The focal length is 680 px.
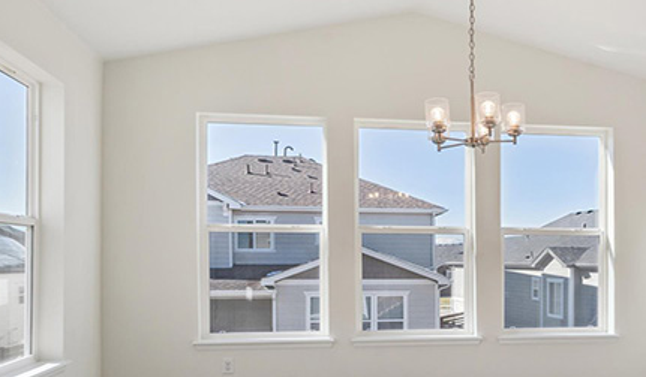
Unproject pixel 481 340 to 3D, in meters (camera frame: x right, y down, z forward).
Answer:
(1.25, 1.19, 5.12)

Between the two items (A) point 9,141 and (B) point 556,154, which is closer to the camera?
(A) point 9,141

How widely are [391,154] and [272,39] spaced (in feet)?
4.08

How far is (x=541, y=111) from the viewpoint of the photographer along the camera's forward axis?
5.28m

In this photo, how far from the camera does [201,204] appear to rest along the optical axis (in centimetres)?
524

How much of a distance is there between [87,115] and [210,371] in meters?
1.98

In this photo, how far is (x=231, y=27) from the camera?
16.4 feet

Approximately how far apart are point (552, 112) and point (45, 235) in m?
3.71

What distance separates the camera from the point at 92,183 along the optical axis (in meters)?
4.98

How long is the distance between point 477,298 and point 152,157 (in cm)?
265

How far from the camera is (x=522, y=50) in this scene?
5.33 metres

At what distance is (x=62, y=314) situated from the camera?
4372 mm

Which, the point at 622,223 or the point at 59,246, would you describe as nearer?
the point at 59,246

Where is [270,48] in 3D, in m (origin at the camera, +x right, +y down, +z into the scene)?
(-0.36, -1.04, 5.30)

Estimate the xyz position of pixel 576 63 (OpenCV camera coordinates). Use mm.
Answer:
(2053, -1017, 5314)

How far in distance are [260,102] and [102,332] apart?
2018 mm

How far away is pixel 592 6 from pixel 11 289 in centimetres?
389

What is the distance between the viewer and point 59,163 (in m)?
4.45

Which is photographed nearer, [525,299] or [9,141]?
[9,141]

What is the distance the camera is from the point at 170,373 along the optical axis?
16.7 feet

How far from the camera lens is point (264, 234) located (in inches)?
207
